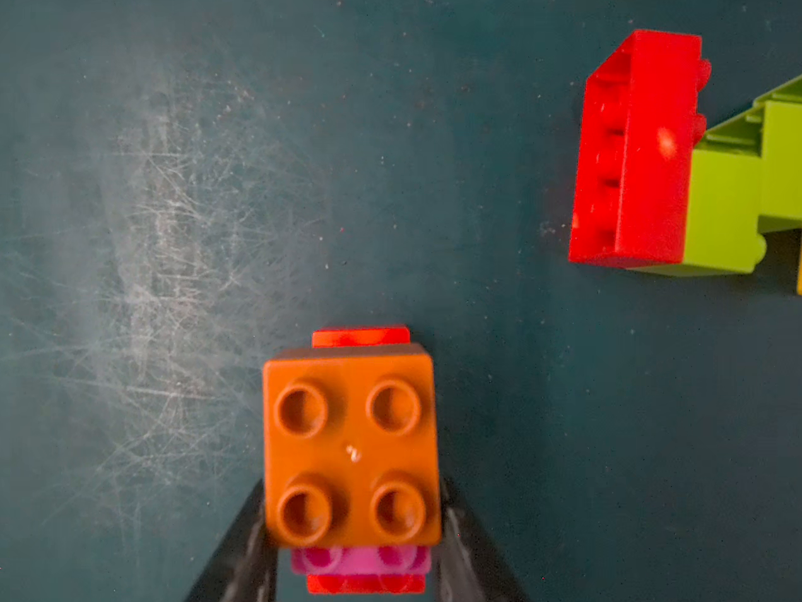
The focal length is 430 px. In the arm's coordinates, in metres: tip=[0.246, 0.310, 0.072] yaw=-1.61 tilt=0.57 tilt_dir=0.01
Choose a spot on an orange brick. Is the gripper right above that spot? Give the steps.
Orange brick: at (351, 448)
Going straight down, the gripper lands at: (344, 505)
Offset right in the picture: about 0.001 m
Offset up in the picture: about 0.016 m
Picture right, in the arm's axes = (cos(yaw), sin(yaw)) = (cos(-1.61), sin(-1.61)) = (-0.039, -0.999)
Picture up, in the arm's axes = (-sin(yaw), cos(yaw)) = (0.999, -0.039)
Move = offset right * picture right + offset up * picture up = 0.001 * (-0.039, -0.999) + 0.016 * (0.999, -0.039) = (0.016, -0.002) m
New position = tip + move = (0.246, 0.310) + (0.016, -0.002) = (0.262, 0.308) m
Length of the move = sqrt(0.016^2 + (-0.002)^2) = 0.016 m
Lined up (within 0.02 m)? 0.016 < 0.02, so yes
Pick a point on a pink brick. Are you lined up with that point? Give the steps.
Pink brick: at (359, 559)
Going straight down, the gripper lands at: (344, 505)
Offset right in the picture: about 0.003 m
Offset up in the picture: about -0.008 m
Picture right, in the arm's axes = (cos(yaw), sin(yaw)) = (cos(-1.61), sin(-1.61)) = (-0.039, -0.999)
Picture up, in the arm's axes = (-sin(yaw), cos(yaw)) = (0.999, -0.039)
Move = offset right * picture right + offset up * picture up = 0.003 * (-0.039, -0.999) + (-0.008) * (0.999, -0.039) = (-0.008, -0.003) m
New position = tip + move = (0.246, 0.310) + (-0.008, -0.003) = (0.238, 0.307) m
Length of the move = sqrt((-0.008)^2 + (-0.003)^2) = 0.009 m
Lined up (within 0.02 m)? 0.009 < 0.02, so yes
